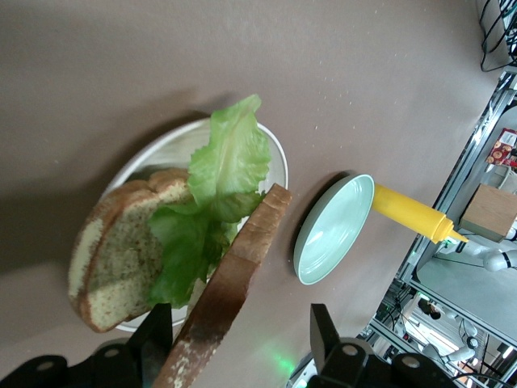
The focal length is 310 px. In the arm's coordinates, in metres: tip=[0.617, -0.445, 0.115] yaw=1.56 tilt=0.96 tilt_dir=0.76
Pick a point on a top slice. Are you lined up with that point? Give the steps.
Top slice: pixel (229, 283)
Going straight down, the gripper lands at: (164, 241)
Gap right in the image ≈ -0.001 m
Gap up in the image ≈ 0.027 m (as if seen from straight overhead; perspective puts the point's pixel below the landing spot)
Image right, in the arm's axes = (cos(yaw), sin(yaw)) = (cos(1.56), sin(1.56)) = (0.011, 1.000)
Image up, in the arm's axes = (-sin(yaw), cos(yaw)) = (-1.000, 0.011)
Move = gap right · image right + gap up · image up = -0.001 · (0.011, 1.000) + 0.027 · (-1.000, 0.011) = (-0.027, -0.001) m
Goal = tip + move = (0.617, -0.445) + (-0.027, -0.001) = (0.590, -0.446) m
Length of the move = √((-0.027)² + (-0.001)²) = 0.027 m
Lined up (within 0.02 m)? 0.027 ≥ 0.02, so no
